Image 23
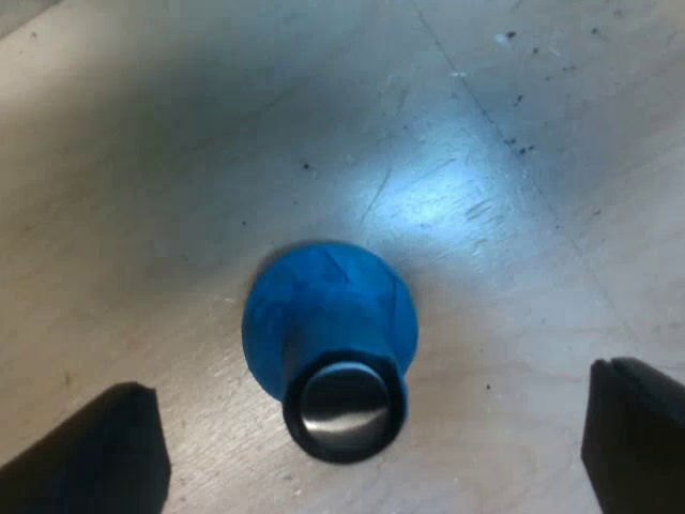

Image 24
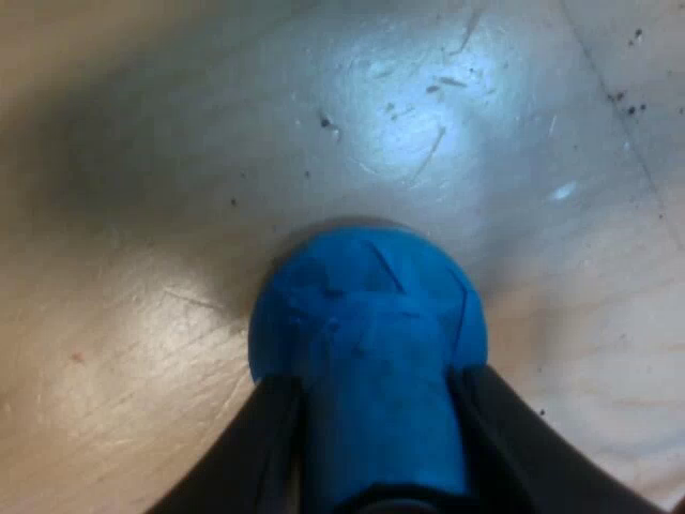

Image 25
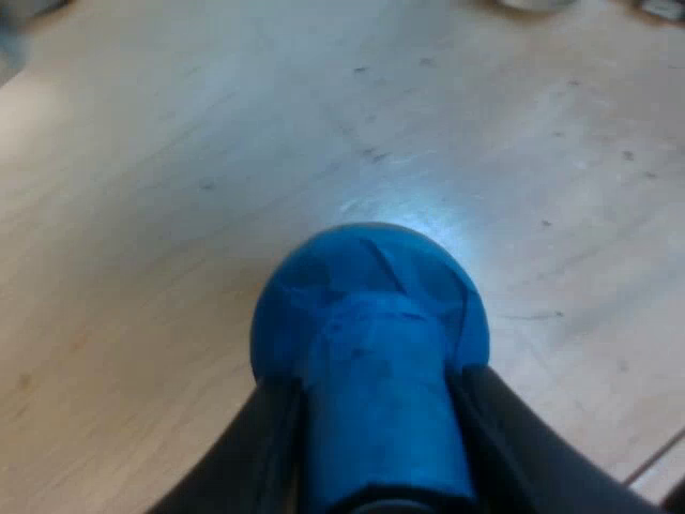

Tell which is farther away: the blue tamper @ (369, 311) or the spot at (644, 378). The spot at (644, 378).
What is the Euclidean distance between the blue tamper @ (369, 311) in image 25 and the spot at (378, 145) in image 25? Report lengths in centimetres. Around 14.1 cm, point to point.
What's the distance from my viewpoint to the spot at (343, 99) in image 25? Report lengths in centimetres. It's about 24.3 cm away.
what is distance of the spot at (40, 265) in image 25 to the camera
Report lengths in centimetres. Estimated at 23.0 cm.
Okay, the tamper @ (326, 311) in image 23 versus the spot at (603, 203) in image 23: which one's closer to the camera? The tamper @ (326, 311) in image 23.
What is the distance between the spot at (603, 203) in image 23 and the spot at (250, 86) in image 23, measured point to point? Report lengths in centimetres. The distance is about 10.8 cm.
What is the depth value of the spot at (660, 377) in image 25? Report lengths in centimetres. About 25.3 cm from the camera.
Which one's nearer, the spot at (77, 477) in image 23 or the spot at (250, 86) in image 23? Pretty sure it's the spot at (77, 477) in image 23.
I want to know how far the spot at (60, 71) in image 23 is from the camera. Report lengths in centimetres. Somewhere near 17.5 cm.
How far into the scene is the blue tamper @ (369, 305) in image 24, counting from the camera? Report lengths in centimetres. It's roughly 11.4 cm from the lens.
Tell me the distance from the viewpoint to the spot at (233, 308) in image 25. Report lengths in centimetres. Looks like 23.7 cm.
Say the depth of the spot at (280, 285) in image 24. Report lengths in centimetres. 12.3 cm.
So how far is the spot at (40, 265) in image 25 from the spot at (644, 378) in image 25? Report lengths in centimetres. Close to 22.8 cm.
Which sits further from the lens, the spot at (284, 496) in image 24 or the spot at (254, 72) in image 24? The spot at (254, 72) in image 24, by depth.
